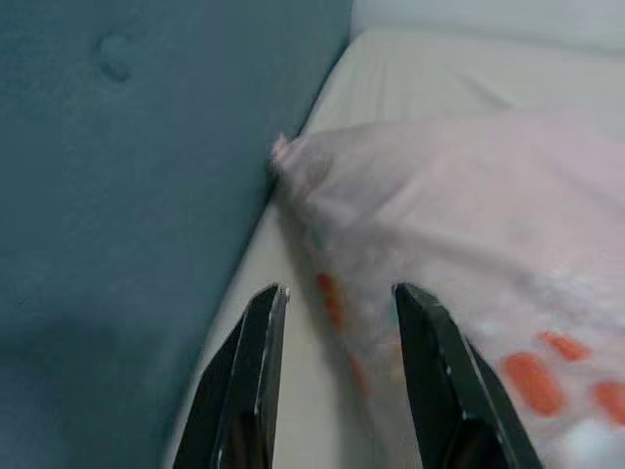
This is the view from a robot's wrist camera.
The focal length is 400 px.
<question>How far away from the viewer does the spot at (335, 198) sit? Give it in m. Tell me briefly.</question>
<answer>The spot at (335, 198) lies at roughly 0.380 metres from the camera.</answer>
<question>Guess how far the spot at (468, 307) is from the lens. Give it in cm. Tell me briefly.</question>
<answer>In camera coordinates, the spot at (468, 307) has a depth of 26.4 centimetres.</answer>
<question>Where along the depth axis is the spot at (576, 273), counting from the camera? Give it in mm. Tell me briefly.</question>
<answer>The distance from the camera to the spot at (576, 273) is 272 millimetres.</answer>
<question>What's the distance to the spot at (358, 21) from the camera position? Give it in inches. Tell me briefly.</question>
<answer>In camera coordinates, the spot at (358, 21) has a depth of 32.2 inches.</answer>
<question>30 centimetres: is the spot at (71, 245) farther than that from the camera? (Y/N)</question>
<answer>N</answer>
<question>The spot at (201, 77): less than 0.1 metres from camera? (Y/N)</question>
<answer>N</answer>
